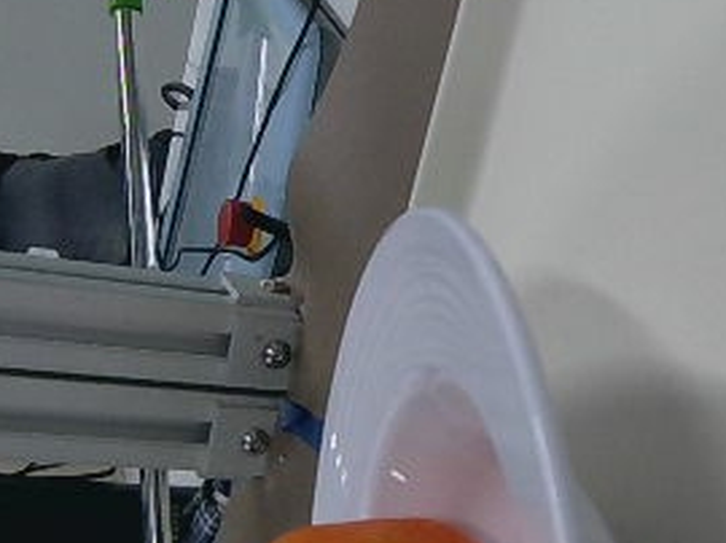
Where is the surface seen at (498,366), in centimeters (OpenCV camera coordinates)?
(2.1, 1.4, 18.7)

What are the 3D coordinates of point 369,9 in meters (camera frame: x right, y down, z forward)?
(0.003, -0.087, 0.414)

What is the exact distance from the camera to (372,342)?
288 mm

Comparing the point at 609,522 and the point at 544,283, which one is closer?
the point at 609,522

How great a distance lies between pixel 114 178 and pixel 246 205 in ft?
1.85

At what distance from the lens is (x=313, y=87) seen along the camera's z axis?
71.6 cm

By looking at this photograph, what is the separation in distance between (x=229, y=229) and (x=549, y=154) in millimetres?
472

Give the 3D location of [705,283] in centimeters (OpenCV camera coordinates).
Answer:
(6.4, 0.2, 22.9)

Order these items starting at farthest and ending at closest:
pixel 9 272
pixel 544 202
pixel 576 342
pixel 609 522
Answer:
pixel 9 272, pixel 544 202, pixel 576 342, pixel 609 522

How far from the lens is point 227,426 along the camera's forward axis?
1.402ft

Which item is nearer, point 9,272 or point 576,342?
point 576,342

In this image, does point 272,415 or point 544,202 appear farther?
point 272,415

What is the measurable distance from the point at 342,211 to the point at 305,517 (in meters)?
0.10

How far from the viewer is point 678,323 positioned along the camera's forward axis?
0.773ft

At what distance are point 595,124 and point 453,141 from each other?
5.8cm

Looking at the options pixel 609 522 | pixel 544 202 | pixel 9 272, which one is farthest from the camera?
pixel 9 272

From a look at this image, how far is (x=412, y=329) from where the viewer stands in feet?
0.85

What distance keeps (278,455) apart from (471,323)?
223mm

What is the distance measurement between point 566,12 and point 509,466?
0.483ft

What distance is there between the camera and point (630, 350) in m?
0.25

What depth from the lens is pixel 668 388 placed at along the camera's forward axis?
23.5cm

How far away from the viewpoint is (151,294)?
1.362ft

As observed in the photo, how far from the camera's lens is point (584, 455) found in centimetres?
26.0
